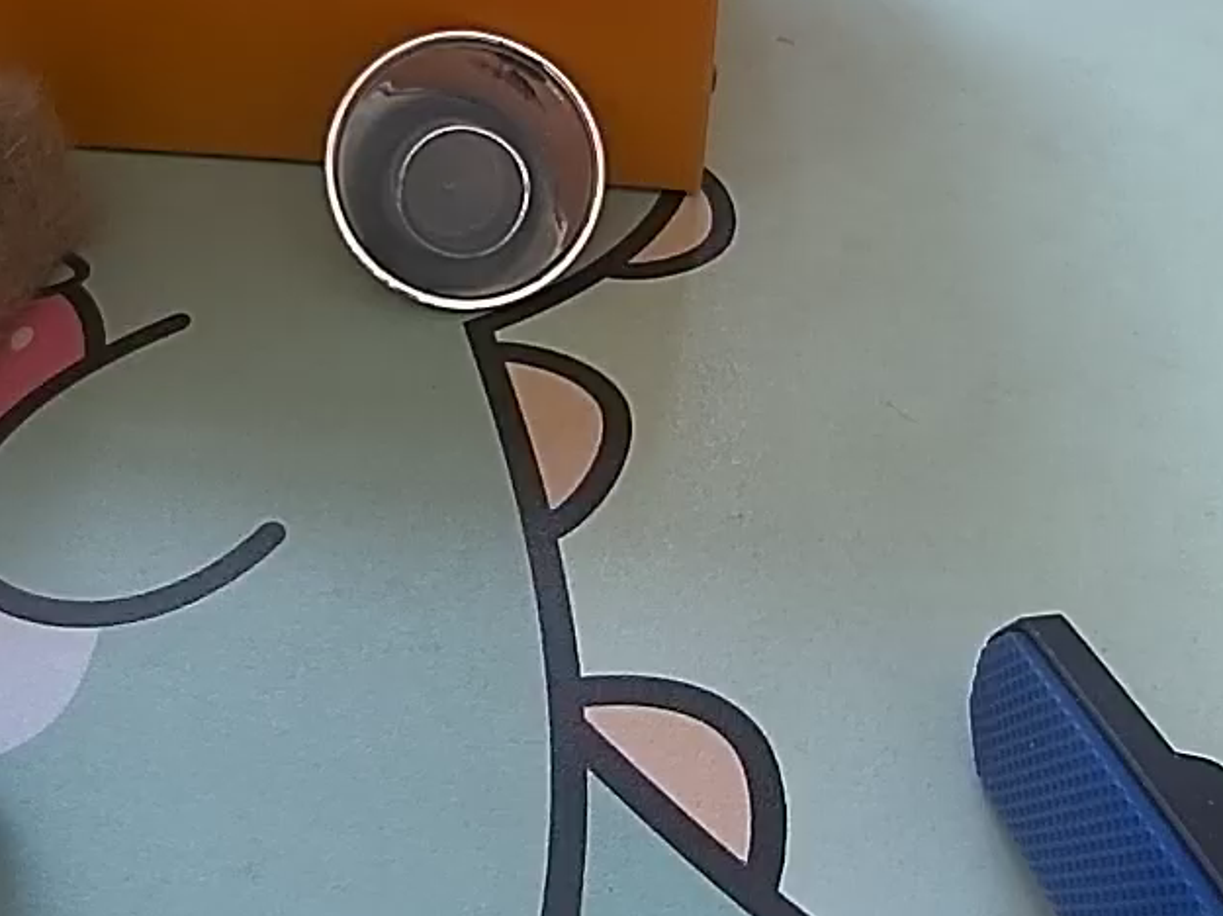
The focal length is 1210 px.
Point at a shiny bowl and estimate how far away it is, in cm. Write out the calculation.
Position in the image: (462, 190)
Edges: (395, 46), (533, 294)
Size in the image = √((533 − 395)² + (294 − 46)²) = 284 px
Physical size ≈ 4.0 cm
Distance from the camera = focal length × physical size / size in the image = 1210 × 4.0 / 284 = 17.0 cm
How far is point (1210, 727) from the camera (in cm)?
11.9
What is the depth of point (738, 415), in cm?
15.4
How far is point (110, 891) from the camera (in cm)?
11.0
